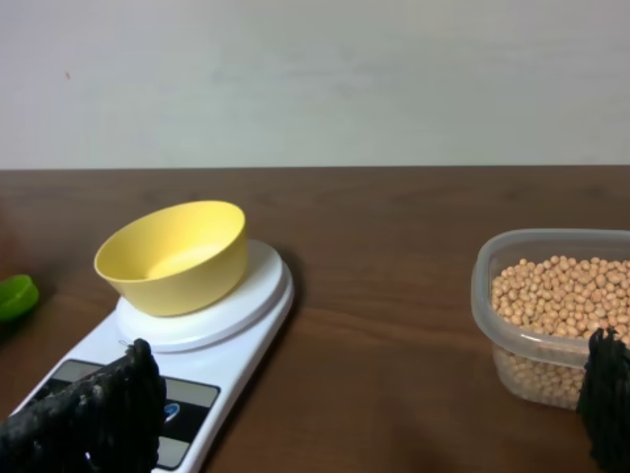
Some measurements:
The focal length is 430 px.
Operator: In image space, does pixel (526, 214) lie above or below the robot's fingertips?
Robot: Above
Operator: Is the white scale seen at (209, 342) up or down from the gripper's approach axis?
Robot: Down
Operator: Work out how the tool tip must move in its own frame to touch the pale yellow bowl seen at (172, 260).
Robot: Left 174 millimetres, down 109 millimetres, forward 264 millimetres
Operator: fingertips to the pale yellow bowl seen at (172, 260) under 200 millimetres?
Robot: Nope
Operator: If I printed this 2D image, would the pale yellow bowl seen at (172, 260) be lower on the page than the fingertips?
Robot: Nope
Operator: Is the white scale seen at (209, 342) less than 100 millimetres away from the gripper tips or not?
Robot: Nope
